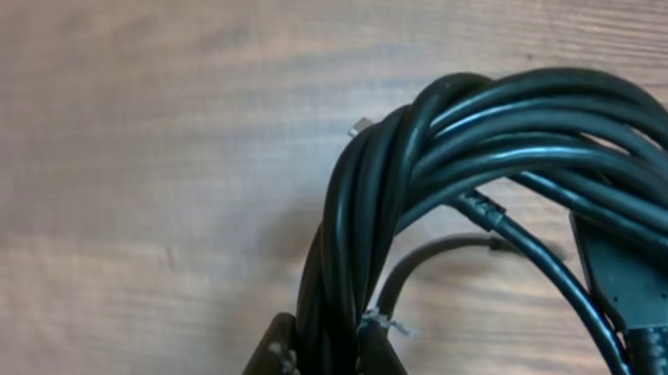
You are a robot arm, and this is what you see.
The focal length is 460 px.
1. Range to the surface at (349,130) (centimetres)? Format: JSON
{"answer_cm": 23.6}
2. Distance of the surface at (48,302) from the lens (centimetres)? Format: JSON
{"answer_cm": 21.5}
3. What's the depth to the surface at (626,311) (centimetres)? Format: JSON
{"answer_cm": 9.8}
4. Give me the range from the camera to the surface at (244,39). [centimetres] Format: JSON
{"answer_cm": 24.0}
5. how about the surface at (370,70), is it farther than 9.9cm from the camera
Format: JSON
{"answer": true}
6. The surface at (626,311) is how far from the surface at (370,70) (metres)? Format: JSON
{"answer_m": 0.175}
